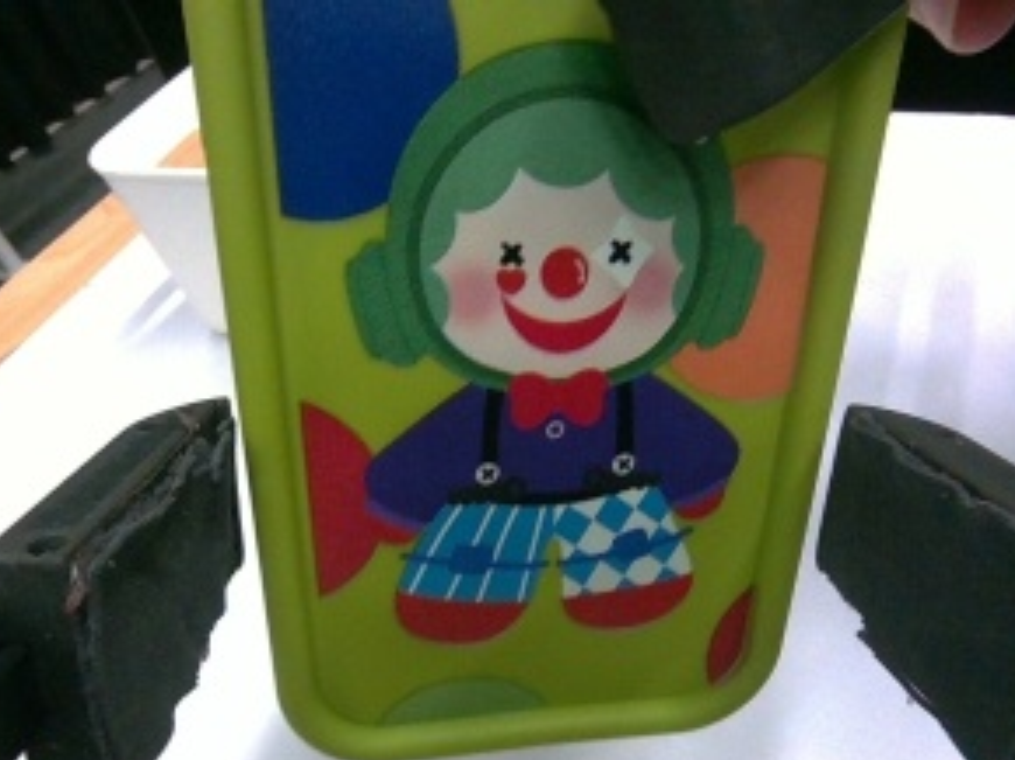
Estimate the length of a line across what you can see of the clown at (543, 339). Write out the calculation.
Physical size ≈ 4.1 cm
Edges: (373, 353), (739, 325)
Size in pixels = √((739 - 373)² + (353 - 325)²) = 367 px
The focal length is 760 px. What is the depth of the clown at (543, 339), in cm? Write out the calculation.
Depth = focal length × physical size / size in pixels = 760 × 4.1 / 367 = 8.5 cm
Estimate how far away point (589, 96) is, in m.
0.073
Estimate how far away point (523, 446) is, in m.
0.088
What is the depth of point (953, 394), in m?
0.258
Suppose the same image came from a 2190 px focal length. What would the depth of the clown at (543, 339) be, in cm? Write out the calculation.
Depth = focal length × physical size / size in pixels = 2190 × 4.1 / 367 = 24.5 cm
